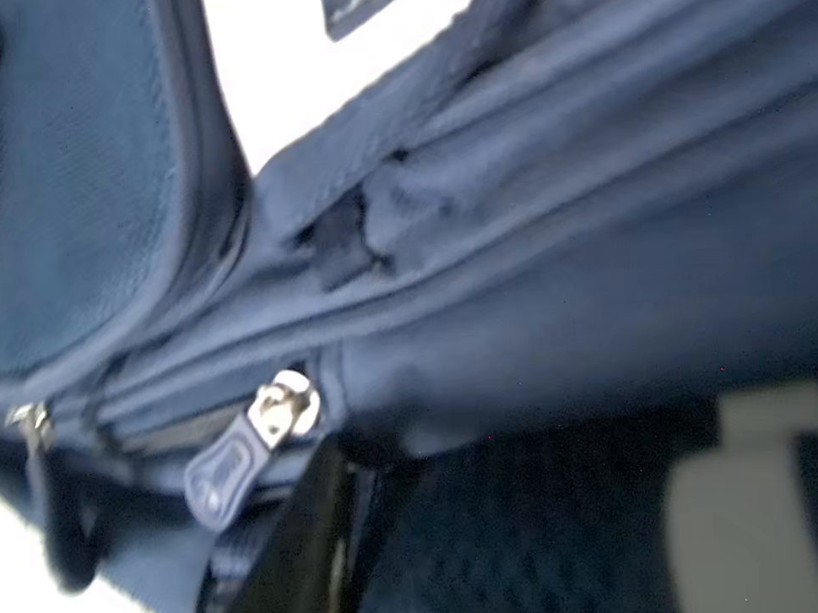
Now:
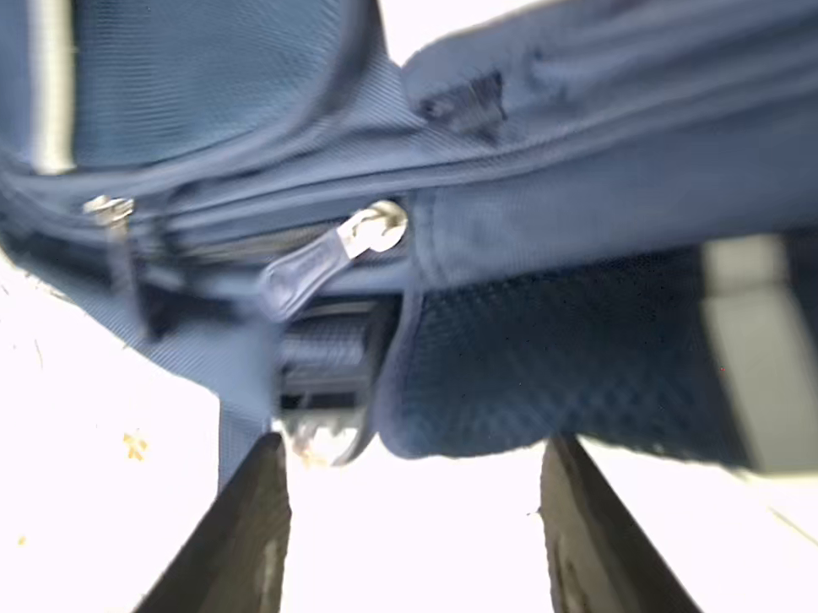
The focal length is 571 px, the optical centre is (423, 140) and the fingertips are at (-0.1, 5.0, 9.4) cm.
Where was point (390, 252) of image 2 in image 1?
[311, 433]
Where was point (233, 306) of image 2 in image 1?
[181, 502]
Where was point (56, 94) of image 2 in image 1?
out of view
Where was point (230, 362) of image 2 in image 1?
[174, 576]
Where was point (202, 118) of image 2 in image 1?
[75, 301]
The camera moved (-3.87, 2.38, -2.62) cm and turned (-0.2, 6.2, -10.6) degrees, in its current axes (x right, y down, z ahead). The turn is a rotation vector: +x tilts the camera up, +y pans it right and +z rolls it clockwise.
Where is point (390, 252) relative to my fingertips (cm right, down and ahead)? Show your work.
Match in image 1: (311, 433)
Lens distortion: small
Without the rotation = (311, 433) rotated by (0.2, -6.2, 10.6) degrees = (192, 408)
Parallax in x = 192 - 390 = -198 px
Pixels from centre = 192 - 423 = -231 px
Depth = (focal length · move right - pixels from centre · move ahead) / parallax = (571 · (-3.87) - (-231) · (-2.62)) / (-198) = (-2209.77 - 605.22) / (-198) = -2814.99 / (-198) = 14.2 cm
Right of the camera ≈ -0.8 cm
Down from the camera ≈ 2.6 cm
From the fingertips = (right, down, depth) - fingertips = (-0.8, 2.6, 14.2) - (-0.1, 5.0, 9.4) = (-0.7, -2.4, 4.8) cm
Would the fingertips close on that exact spot? no
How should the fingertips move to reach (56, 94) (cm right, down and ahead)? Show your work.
Match in image 1: out of view, so can't triangulate
Estimated depth ≈ 15.7 cm
Right of the camera = (x - centre x) · depth / focal length = (56 - 423) · 15.7 / 571 = -10.1 cm
Down from the camera = (y - centre y) · depth / focal length = (94 - 140) · 15.7 / 571 = -1.3 cm
From the fingertips = (right, down, depth) - fingertips = (-10.1, -1.3, 15.7) - (-0.1, 5.0, 9.4) = (-10.0, -6.3, 6.3) cm
Would the fingertips close on that exact spot? no
